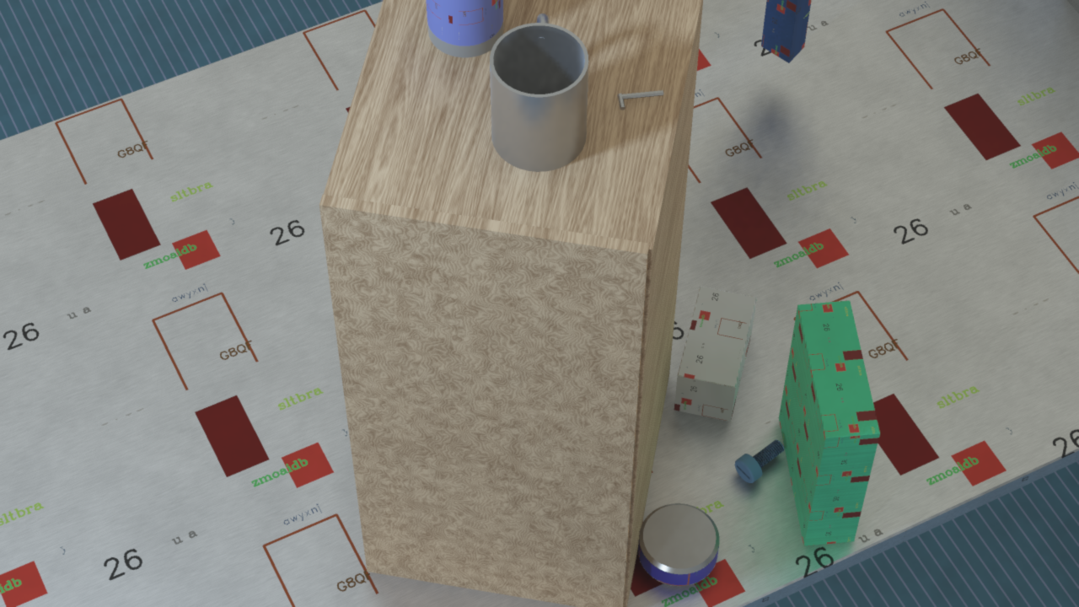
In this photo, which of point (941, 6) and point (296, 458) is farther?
point (941, 6)

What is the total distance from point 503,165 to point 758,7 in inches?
41.03

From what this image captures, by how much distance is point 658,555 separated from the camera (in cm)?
230.9

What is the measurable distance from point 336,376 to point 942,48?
0.884 m

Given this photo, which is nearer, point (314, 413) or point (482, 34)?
point (482, 34)

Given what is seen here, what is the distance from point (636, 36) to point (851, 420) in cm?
49.0

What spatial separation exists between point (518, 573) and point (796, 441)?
1.086 feet

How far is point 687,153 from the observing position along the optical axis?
83.53 inches

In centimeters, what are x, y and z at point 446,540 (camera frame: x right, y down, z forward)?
(-9.5, 24.2, 224.9)

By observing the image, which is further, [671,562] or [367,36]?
[367,36]

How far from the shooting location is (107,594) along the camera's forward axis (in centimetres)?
232.0

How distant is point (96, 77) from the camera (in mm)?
3632

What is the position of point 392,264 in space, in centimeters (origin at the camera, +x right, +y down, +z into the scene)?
(-12.5, -3.3, 186.9)

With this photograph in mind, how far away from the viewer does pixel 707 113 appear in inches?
106.43

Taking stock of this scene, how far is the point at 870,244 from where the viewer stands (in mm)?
2587

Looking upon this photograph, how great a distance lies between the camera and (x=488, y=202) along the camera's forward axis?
182.2 centimetres

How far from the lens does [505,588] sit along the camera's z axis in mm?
2309
